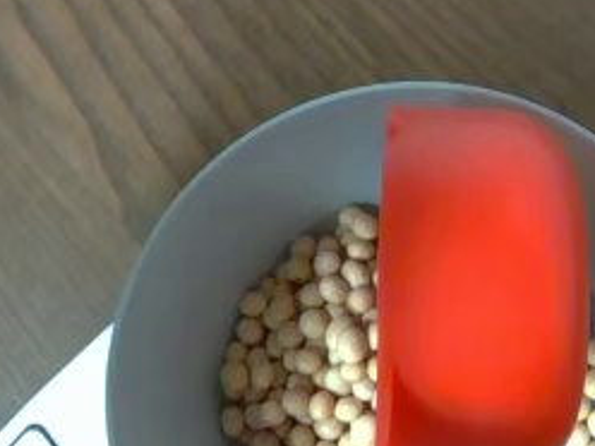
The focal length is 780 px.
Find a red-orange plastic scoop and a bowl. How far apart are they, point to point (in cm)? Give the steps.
Red-orange plastic scoop: at (481, 248), depth ~ 10.7 cm
Bowl: at (301, 166), depth ~ 17.5 cm
Difference in the image plane ~ 3.7 cm
Depth difference = 17.5 - 10.7 = 6.8 cm
Straight-line distance = sqrt(difference in the image plane**2 + depth difference**2) = sqrt(3.7**2 + 6.8**2) = 7.7 cm
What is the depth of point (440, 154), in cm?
11.3
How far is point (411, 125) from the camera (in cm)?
11.6
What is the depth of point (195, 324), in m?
0.18
